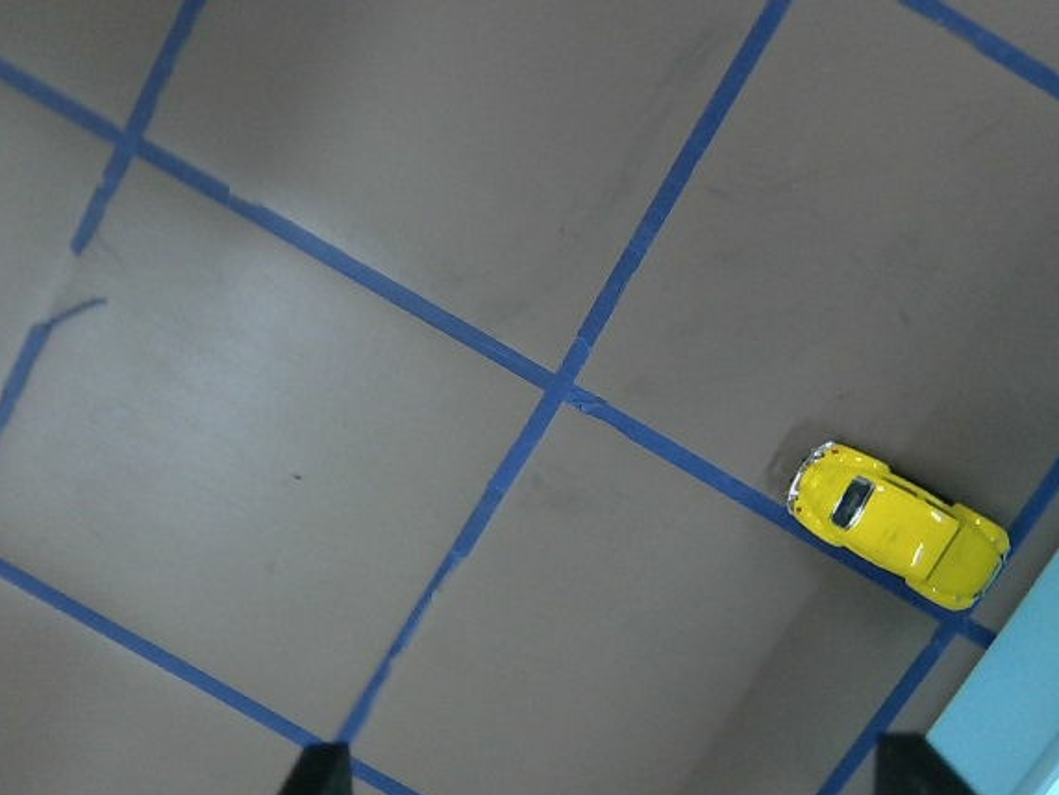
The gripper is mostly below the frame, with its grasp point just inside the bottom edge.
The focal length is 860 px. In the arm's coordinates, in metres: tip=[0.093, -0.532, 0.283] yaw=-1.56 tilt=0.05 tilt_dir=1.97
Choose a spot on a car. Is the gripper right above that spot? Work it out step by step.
Car: at (934, 542)
Going straight down, the gripper lands at: (597, 493)
Error right in the image ~ 0.158 m
Error up in the image ~ -0.018 m
Image right, in the arm's axes = (cos(yaw), sin(yaw)) = (cos(-1.56), sin(-1.56)) = (0.011, -1.000)
Image up, in the arm's axes = (-sin(yaw), cos(yaw)) = (1.000, 0.011)
Move = error right * image right + error up * image up = 0.158 * (0.011, -1.000) + (-0.018) * (1.000, 0.011) = (-0.016, -0.158) m
New position = tip + move = (0.093, -0.532) + (-0.016, -0.158) = (0.077, -0.690) m
Distance to move = sqrt((-0.016)**2 + (-0.158)**2) = 0.159 m
Lined up (within 0.02 m)? 0.159 >= 0.02, so no
